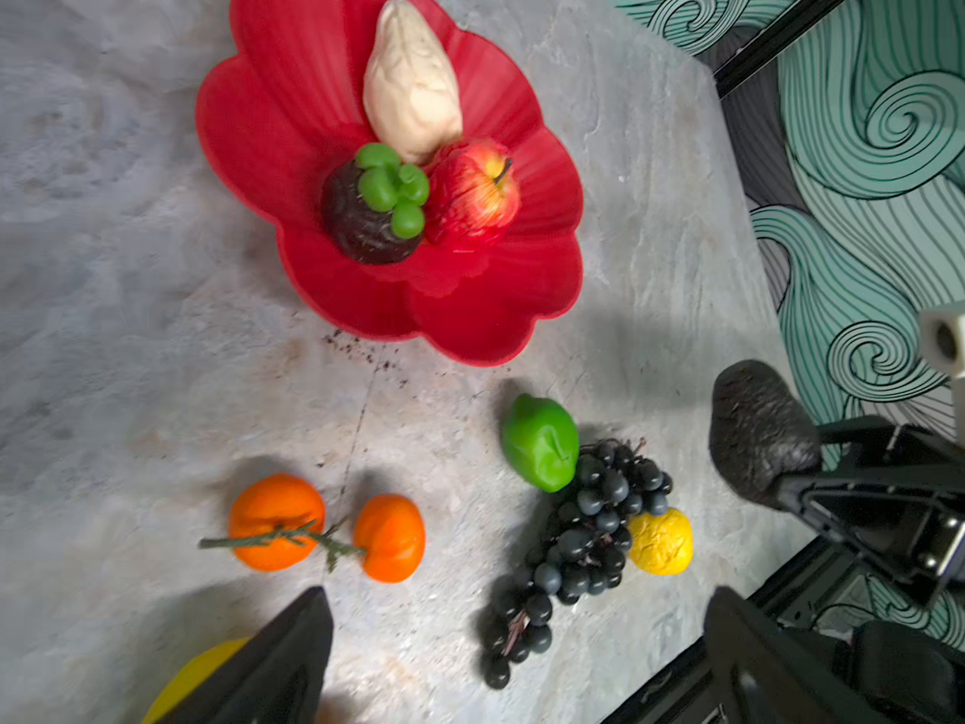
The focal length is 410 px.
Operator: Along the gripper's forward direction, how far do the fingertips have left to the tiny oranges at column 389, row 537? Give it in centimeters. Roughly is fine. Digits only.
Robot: 9
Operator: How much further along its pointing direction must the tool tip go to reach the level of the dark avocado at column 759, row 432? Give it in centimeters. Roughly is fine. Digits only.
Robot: 12
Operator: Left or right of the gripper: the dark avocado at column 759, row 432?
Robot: right
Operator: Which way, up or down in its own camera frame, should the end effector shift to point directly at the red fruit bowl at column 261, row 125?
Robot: up
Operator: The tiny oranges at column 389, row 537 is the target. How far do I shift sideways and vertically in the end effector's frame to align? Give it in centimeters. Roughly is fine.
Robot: left by 7, down by 8
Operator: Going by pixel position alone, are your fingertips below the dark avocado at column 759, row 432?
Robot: yes
